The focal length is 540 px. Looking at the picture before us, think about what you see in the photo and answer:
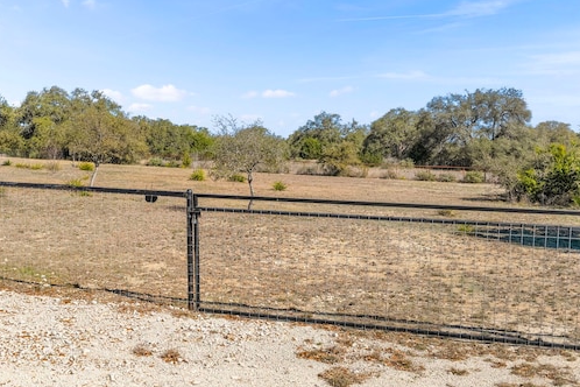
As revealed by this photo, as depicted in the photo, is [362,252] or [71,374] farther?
[362,252]

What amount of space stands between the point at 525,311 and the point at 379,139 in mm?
64456

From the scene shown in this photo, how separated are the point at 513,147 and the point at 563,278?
3625cm

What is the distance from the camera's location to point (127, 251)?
960 cm

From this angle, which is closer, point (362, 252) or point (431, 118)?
point (362, 252)

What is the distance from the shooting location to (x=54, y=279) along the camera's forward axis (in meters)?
7.16

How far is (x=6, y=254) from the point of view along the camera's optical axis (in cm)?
869

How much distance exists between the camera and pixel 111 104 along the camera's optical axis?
7767cm

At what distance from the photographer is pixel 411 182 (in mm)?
40030

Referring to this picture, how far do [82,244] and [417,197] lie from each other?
65.1 feet

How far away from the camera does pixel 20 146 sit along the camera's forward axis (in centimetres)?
4627

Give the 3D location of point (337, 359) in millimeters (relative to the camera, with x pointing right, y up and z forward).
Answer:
(392, -1378, 4515)

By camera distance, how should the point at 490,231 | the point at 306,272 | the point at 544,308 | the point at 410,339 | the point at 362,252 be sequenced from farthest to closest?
1. the point at 490,231
2. the point at 362,252
3. the point at 306,272
4. the point at 544,308
5. the point at 410,339

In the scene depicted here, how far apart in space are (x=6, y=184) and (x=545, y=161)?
21.7m

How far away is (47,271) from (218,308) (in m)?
3.15

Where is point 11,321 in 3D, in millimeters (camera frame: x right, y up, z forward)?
(-2696, -1233, 5272)

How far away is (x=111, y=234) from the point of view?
11471mm

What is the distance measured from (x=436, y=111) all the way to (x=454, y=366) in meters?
62.6

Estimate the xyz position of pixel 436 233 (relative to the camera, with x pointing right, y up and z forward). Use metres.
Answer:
(3.49, -0.96, 12.94)

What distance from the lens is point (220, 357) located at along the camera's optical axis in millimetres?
4525

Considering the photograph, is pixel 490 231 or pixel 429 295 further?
pixel 490 231

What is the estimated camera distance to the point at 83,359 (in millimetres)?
4380

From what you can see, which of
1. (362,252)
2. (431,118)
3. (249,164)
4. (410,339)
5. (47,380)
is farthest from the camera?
(431,118)
